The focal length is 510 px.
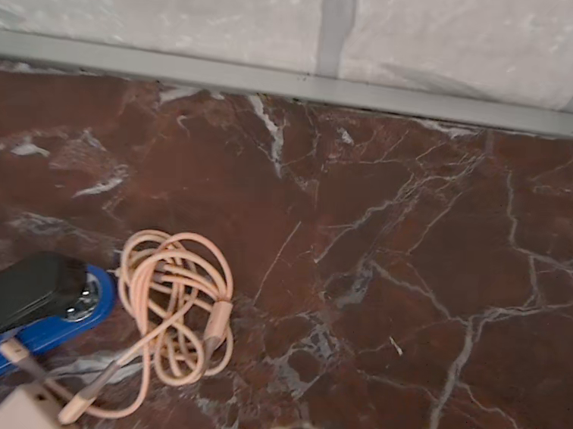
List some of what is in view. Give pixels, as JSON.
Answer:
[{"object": "coiled pink cable", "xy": [176, 315]}]

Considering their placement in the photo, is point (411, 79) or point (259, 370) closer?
point (259, 370)

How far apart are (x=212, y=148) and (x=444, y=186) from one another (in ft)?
0.556

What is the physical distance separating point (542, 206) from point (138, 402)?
29.3cm

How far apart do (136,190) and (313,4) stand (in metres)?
0.172

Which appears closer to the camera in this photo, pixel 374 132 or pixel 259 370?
pixel 259 370

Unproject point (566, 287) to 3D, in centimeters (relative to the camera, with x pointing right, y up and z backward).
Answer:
(19.1, -4.6, -34.0)

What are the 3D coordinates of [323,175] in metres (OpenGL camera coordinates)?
(0.027, 0.027, -0.365)

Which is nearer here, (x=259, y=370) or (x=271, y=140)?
(x=259, y=370)

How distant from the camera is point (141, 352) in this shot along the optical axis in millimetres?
327

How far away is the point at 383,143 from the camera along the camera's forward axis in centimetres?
37.3

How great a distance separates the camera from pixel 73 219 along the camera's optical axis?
35.4cm

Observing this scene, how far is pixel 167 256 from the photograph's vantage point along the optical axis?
309 millimetres

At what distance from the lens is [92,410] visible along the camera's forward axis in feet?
1.025

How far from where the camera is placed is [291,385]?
32.2 centimetres

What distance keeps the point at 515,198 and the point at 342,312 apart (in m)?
0.148

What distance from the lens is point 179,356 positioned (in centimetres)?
31.4

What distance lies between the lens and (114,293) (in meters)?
0.333
